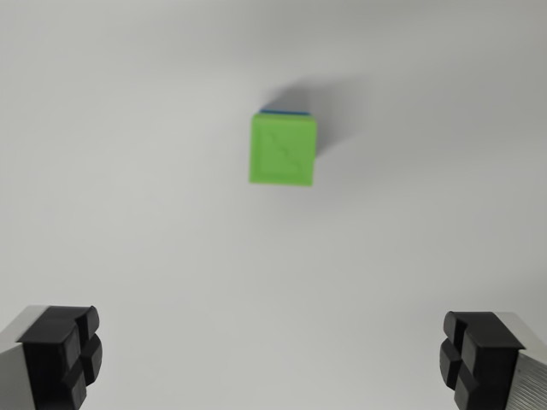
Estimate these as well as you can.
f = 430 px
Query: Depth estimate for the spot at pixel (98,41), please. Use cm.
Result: Maybe 43.1 centimetres.
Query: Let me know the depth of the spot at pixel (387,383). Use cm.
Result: Its depth is about 54.3 centimetres.
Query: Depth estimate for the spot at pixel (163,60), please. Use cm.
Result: 43.5 centimetres, roughly.
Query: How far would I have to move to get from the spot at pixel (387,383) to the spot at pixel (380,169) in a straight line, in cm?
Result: 27.3 centimetres
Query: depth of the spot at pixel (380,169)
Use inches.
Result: That's 18.3 inches.
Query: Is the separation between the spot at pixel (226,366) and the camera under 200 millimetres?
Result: no
